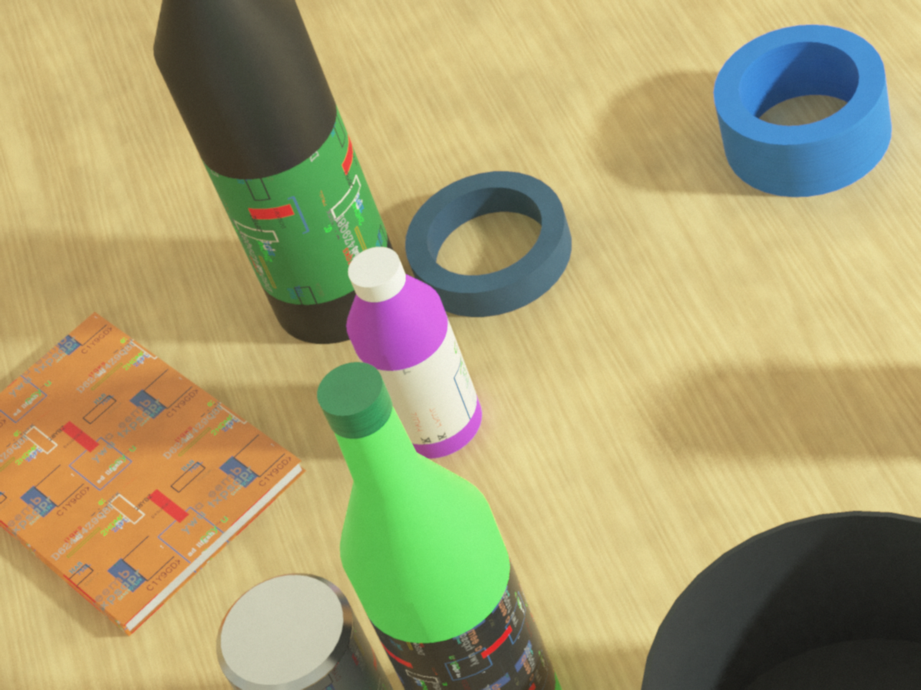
**What's the grasp width for the roll of tape at (x=791, y=76)?
A. 0.11 metres
B. 0.05 metres
C. 0.22 metres
D. 0.45 metres**
A

